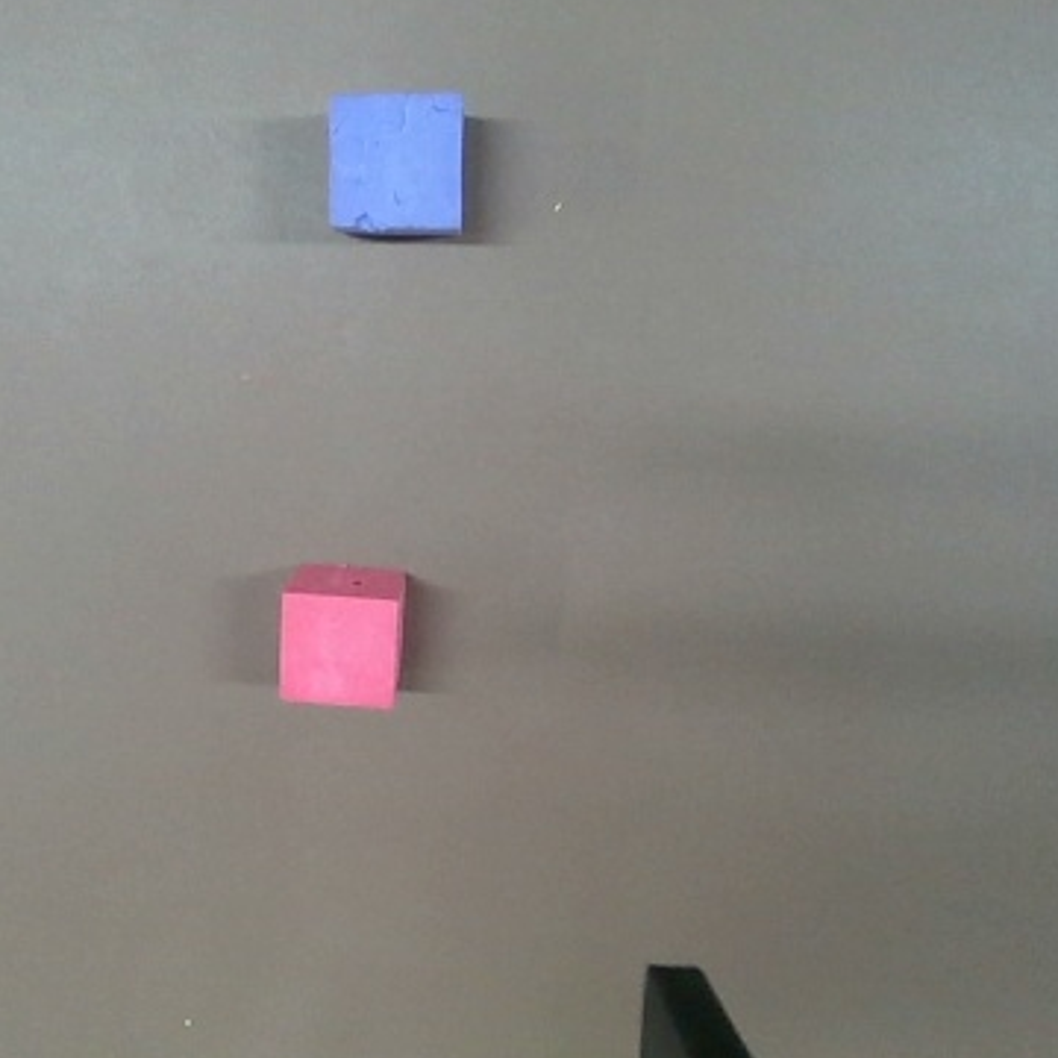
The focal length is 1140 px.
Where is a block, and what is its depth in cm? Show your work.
Pixel: (392, 139)
Opposite edges: (396, 95), (396, 236)
Span in pixels = 236 − 95 = 141 px
True span ≈ 6.2 cm
Distance from the camera = focal length × true span / span in pixels = 1140 × 6.2 / 141 = 50.1 cm
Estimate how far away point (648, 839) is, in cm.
66.7
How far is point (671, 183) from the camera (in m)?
0.571
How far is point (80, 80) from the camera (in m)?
0.578
